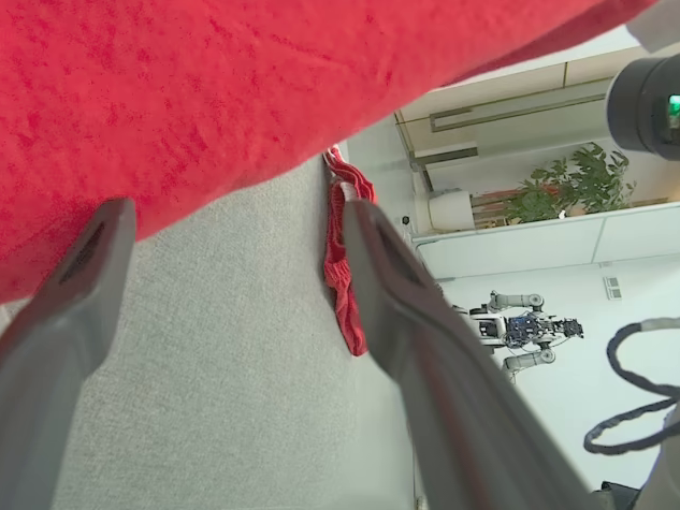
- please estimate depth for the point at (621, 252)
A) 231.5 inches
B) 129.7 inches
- B) 129.7 inches
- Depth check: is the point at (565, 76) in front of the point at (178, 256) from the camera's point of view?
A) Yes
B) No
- B) No
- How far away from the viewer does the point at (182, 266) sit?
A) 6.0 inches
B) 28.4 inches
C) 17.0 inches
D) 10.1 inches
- D) 10.1 inches
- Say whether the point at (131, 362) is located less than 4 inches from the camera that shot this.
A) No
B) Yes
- A) No
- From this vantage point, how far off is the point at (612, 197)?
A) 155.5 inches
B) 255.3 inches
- A) 155.5 inches
